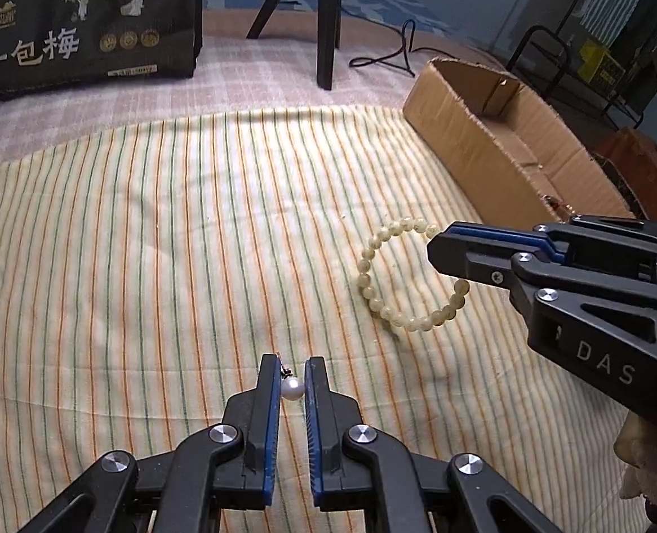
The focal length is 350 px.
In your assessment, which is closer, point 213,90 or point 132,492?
point 132,492

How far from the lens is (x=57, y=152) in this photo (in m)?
0.186

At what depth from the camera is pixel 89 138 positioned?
0.200 metres

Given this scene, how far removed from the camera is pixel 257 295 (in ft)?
0.582

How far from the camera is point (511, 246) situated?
0.126m

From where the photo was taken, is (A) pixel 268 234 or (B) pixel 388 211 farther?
(B) pixel 388 211

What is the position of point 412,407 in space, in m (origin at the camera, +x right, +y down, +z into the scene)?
(0.046, 0.074, 0.170)

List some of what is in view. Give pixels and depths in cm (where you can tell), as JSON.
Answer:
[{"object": "bracelet", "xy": [382, 283]}, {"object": "small pearl earring", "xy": [292, 389]}, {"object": "black printed bag", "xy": [86, 13], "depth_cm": 18.0}, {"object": "box", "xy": [475, 148], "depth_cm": 23.0}, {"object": "wire rack", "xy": [563, 57]}, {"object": "striped cloth", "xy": [92, 272], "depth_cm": 15.7}]

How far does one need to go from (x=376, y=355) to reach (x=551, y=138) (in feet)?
1.065

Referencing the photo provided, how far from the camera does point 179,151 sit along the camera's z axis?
0.697 ft

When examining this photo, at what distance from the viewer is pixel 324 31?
10.98 inches

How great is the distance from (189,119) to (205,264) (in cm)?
12.4

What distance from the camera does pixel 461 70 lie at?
11.06 inches

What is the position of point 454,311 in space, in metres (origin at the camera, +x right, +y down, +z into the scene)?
(0.063, 0.022, 0.164)

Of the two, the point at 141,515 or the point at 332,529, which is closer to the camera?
the point at 141,515

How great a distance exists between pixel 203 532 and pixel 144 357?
11.9cm

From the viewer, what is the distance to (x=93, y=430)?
0.120m

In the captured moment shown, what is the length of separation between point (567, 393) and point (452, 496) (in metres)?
0.208
